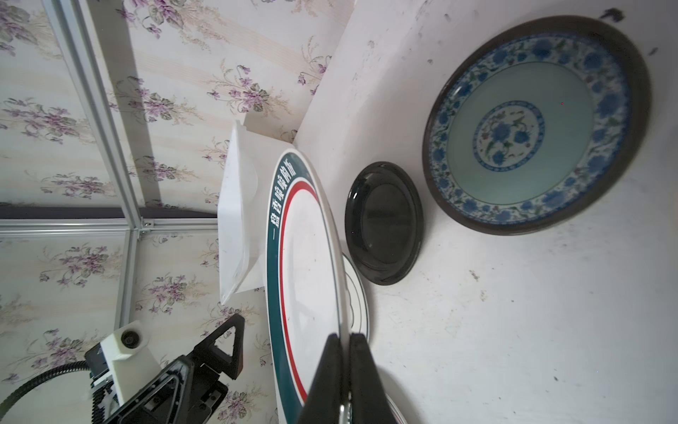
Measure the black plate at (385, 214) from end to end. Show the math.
Real size ≈ 14.4 cm
Edge pixels: (384, 162), (384, 284)
Apparent size = 284 - 162 = 122 px
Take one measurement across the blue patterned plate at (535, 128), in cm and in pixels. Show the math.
Real size ≈ 14.2 cm
Edge pixels: (482, 47), (590, 203)
Apparent size = √((590 - 482)² + (203 - 47)²) = 190 px
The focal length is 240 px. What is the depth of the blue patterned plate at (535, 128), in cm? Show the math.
Distance from the camera = focal length · real size / apparent size = 240 · 14.2 / 190 = 17.9 cm
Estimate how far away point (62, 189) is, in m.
0.669
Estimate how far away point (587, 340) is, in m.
0.158
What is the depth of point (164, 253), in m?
0.798
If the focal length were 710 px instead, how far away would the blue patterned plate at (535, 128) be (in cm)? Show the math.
Distance from the camera = focal length · real size / apparent size = 710 · 14.2 / 190 = 53.1 cm
